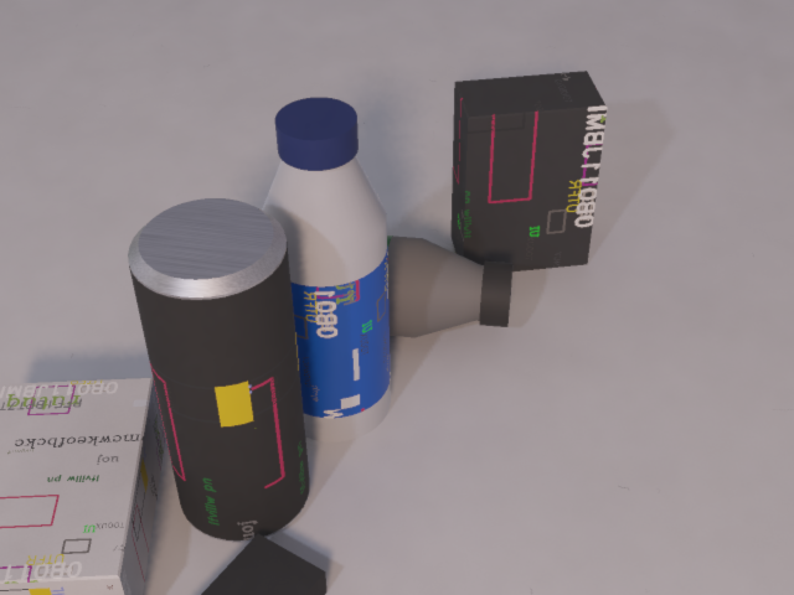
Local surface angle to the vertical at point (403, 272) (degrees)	57°
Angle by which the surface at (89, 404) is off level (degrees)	0°
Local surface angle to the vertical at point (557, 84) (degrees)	90°
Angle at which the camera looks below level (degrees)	40°
